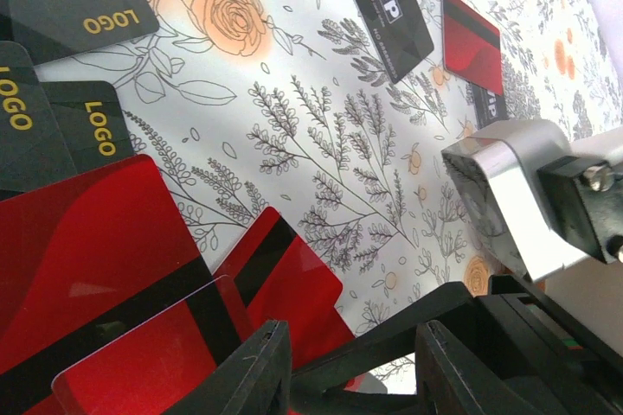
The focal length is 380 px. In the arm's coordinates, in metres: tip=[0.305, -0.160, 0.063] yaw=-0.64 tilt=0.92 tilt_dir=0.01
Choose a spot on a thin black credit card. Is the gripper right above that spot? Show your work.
Thin black credit card: pixel (26, 162)
Where the gripper would land: (245, 311)
Error right in the image ≈ -0.062 m
Error up in the image ≈ 0.046 m
Image right, in the arm's axes = (cos(yaw), sin(yaw)) = (cos(-0.64), sin(-0.64)) = (0.802, -0.597)
Image up, in the arm's axes = (-sin(yaw), cos(yaw)) = (0.597, 0.802)
Move = error right * image right + error up * image up = -0.062 * (0.802, -0.597) + 0.046 * (0.597, 0.802) = (-0.022, 0.074) m
Target = tip + move = (0.305, -0.160) + (-0.022, 0.074) = (0.283, -0.086) m
Length of the move = sqrt((-0.022)^2 + 0.074^2) = 0.077 m
Lined up (within 0.02 m)? 0.077 >= 0.02, so no
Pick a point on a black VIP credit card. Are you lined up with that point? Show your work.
Black VIP credit card: pixel (406, 54)
Where the gripper would land: (245, 311)
Error right in the image ≈ 0.099 m
Error up in the image ≈ 0.128 m
Image right, in the arm's axes = (cos(yaw), sin(yaw)) = (cos(-0.64), sin(-0.64)) = (0.802, -0.597)
Image up, in the arm's axes = (-sin(yaw), cos(yaw)) = (0.597, 0.802)
Move = error right * image right + error up * image up = 0.099 * (0.802, -0.597) + 0.128 * (0.597, 0.802) = (0.156, 0.044) m
Target = tip + move = (0.305, -0.160) + (0.156, 0.044) = (0.461, -0.116) m
Length of the move = sqrt(0.156^2 + 0.044^2) = 0.162 m
Lined up (within 0.02 m)? 0.162 >= 0.02, so no
